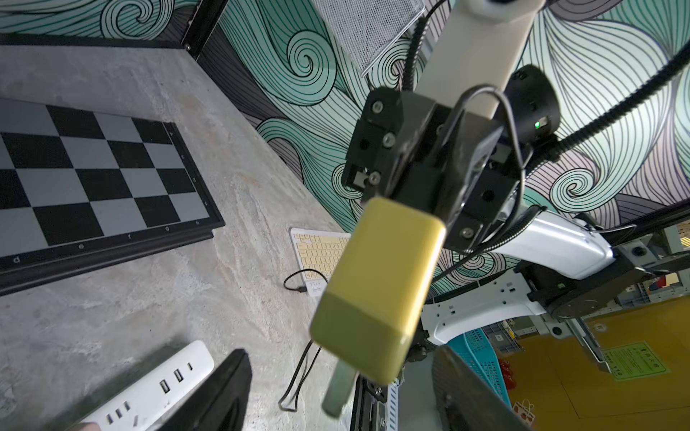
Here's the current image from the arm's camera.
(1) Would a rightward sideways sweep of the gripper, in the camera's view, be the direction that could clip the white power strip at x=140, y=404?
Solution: no
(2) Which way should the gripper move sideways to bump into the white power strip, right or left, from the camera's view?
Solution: left
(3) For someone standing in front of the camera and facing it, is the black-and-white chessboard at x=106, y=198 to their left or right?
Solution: right
